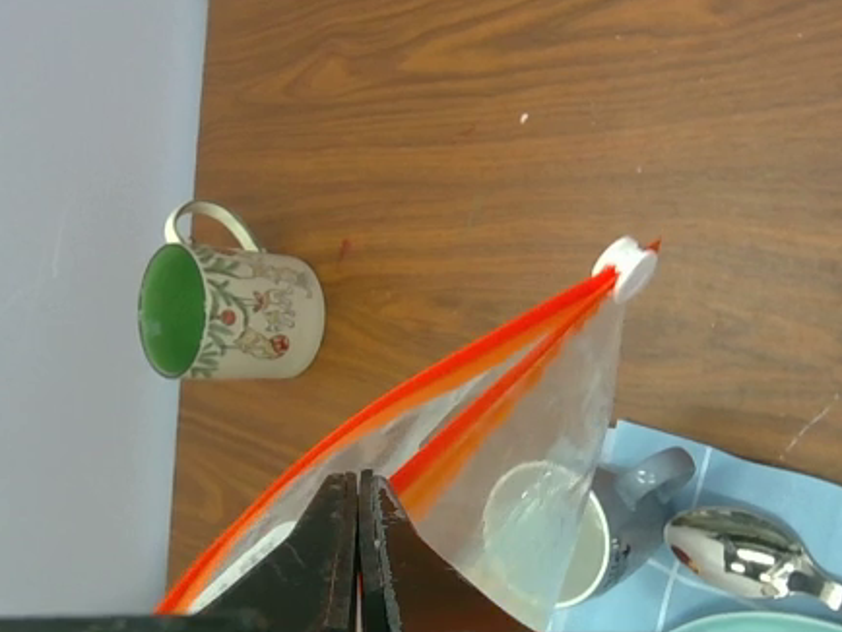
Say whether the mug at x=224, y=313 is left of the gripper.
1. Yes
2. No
1. Yes
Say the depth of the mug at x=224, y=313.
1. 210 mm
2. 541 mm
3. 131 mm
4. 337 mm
2. 541 mm
